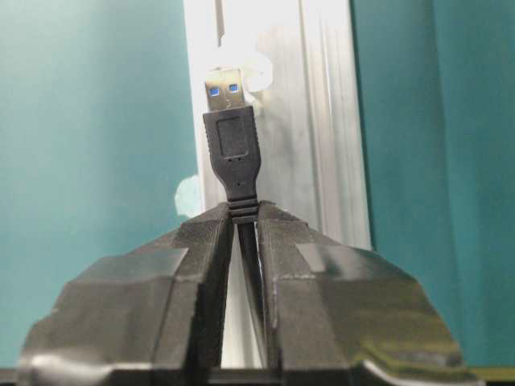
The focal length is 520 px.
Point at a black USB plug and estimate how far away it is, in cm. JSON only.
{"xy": [229, 122], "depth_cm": 15.7}
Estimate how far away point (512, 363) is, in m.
0.217
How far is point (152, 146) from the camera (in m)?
0.209
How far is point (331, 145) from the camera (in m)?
0.192
